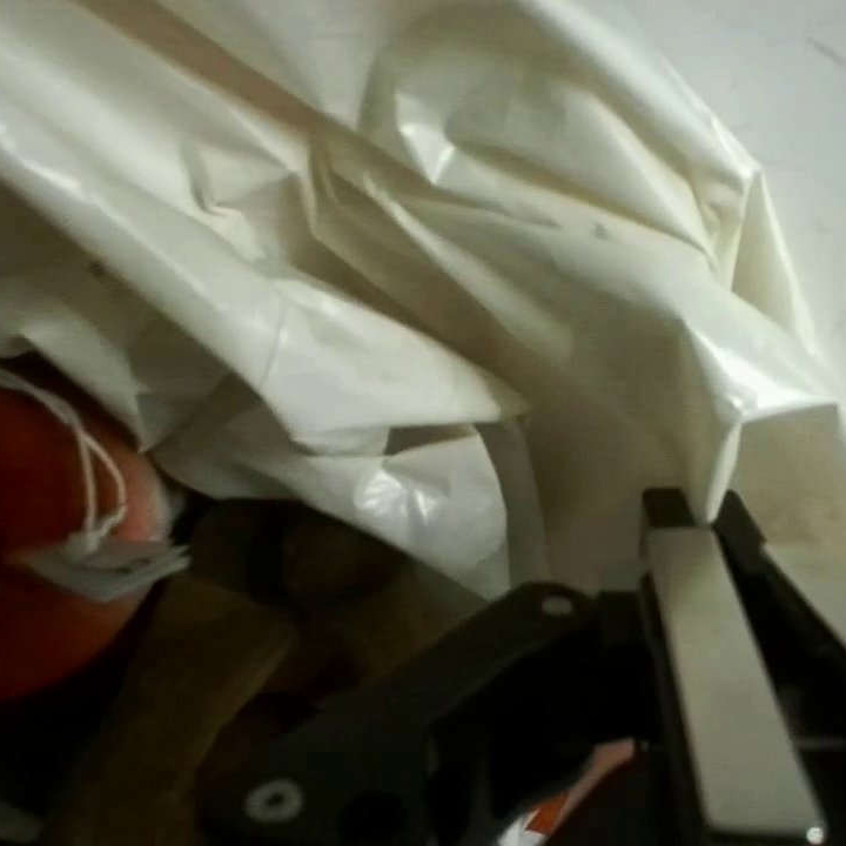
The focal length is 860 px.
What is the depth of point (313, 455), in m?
0.146
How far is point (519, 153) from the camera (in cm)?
13.3
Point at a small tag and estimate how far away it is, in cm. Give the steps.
Pixel: (127, 565)
Opposite edges: (102, 543), (109, 600)
Size in pixels = √((109 - 102)² + (600 - 543)²) = 57 px
Real size ≈ 1.0 cm
Depth = focal length × real size / size in pixels = 860 × 1.0 / 57 = 15.1 cm
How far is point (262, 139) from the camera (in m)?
0.133
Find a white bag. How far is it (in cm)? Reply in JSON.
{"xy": [373, 227], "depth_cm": 14.0}
